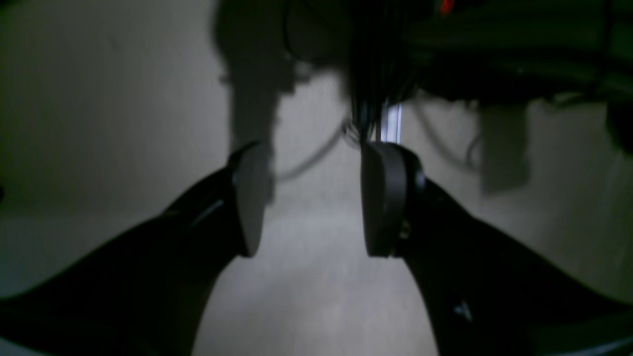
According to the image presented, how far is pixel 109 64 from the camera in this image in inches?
7.09

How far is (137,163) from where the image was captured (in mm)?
202

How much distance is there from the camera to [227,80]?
18.7 centimetres

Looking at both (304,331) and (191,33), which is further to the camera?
(304,331)

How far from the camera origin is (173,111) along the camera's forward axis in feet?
0.629

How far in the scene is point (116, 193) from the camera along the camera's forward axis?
0.205m

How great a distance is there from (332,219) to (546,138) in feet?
0.601

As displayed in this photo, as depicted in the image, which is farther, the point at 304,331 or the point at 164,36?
the point at 304,331

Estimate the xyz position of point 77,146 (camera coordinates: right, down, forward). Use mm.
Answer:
(-181, -25, 196)

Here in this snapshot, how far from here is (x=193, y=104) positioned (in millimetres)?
191

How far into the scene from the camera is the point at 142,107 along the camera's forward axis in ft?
0.620

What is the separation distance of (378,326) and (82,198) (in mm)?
271

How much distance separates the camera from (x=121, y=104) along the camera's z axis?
0.189m

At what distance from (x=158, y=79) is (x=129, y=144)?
0.054m

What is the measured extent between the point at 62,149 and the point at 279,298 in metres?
0.204

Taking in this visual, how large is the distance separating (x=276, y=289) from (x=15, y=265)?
0.677 feet

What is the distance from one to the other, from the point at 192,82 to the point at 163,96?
0.023 m

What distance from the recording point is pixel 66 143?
0.640 feet

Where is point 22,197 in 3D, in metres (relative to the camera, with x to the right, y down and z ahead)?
(-0.224, 0.012, 0.197)

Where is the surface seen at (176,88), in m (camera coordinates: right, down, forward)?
(-0.102, -0.065, 0.187)
